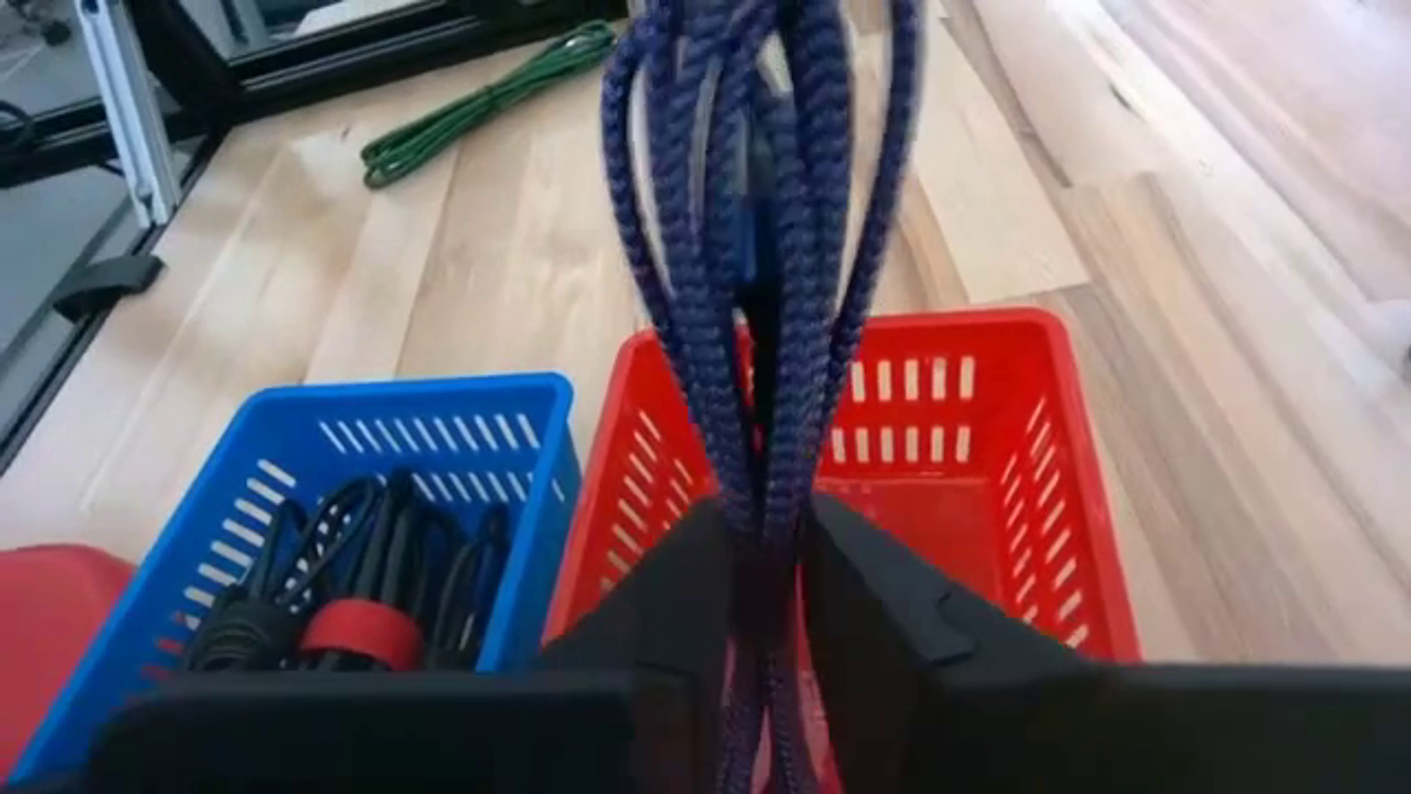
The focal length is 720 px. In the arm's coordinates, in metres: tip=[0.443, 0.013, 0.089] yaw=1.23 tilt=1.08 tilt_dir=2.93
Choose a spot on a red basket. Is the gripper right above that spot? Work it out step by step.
Red basket: at (971, 444)
Spot straight below the gripper: (768, 522)
Offset right in the image: about 0.048 m
Offset up in the image: about 0.065 m
Image right, in the arm's axes = (cos(yaw), sin(yaw)) = (cos(1.23), sin(1.23)) = (0.334, 0.942)
Image up, in the arm's axes = (-sin(yaw), cos(yaw)) = (-0.942, 0.334)
Move = offset right * image right + offset up * image up = 0.048 * (0.334, 0.942) + 0.065 * (-0.942, 0.334) = (-0.045, 0.067) m
Target = tip + move = (0.443, 0.013) + (-0.045, 0.067) = (0.398, 0.080) m
Distance to move = sqrt((-0.045)^2 + 0.067^2) = 0.081 m
Lined up (within 0.02 m)? 0.081 >= 0.02, so no
